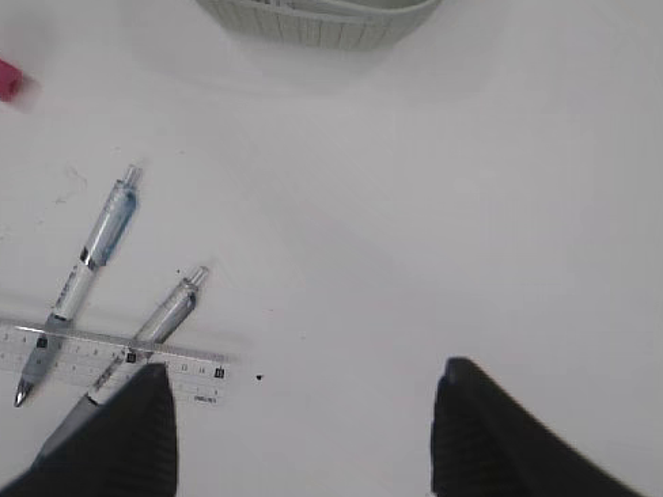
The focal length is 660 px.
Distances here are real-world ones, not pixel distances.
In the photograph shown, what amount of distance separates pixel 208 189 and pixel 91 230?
72 mm

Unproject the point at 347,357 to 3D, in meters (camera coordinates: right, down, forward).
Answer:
(0.009, 0.064, 0.389)

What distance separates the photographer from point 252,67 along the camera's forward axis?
1.292 ft

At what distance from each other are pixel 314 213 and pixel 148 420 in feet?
0.977

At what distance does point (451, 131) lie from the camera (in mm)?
397

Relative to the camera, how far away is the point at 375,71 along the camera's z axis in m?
0.397

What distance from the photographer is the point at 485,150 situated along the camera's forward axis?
1.303ft

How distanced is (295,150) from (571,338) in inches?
7.66

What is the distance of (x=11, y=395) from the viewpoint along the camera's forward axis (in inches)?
14.94

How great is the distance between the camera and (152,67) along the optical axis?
1.284 ft

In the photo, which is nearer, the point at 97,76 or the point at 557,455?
the point at 557,455

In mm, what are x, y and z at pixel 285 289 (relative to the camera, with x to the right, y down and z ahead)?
(-27, 24, 389)

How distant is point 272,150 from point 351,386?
0.479 ft

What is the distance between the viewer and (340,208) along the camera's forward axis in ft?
1.288

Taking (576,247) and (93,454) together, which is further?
(576,247)

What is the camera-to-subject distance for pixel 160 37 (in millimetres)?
392

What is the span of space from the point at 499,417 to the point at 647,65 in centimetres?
37.1

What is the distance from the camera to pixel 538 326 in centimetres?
39.4

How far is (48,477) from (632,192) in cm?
38.7

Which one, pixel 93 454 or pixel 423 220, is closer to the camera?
pixel 93 454

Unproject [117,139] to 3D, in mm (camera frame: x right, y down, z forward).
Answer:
(-126, -64, 389)
